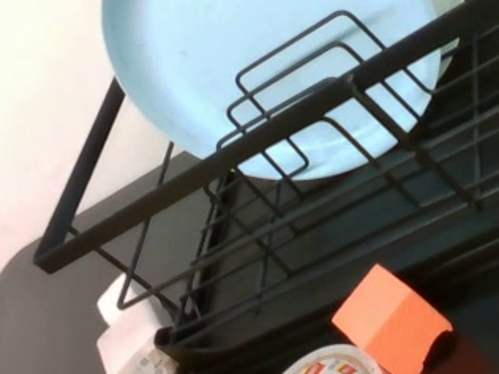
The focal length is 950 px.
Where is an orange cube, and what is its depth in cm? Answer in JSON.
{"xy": [386, 317], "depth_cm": 44.6}
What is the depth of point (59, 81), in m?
0.816
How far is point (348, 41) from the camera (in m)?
0.540
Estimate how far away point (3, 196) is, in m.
0.913
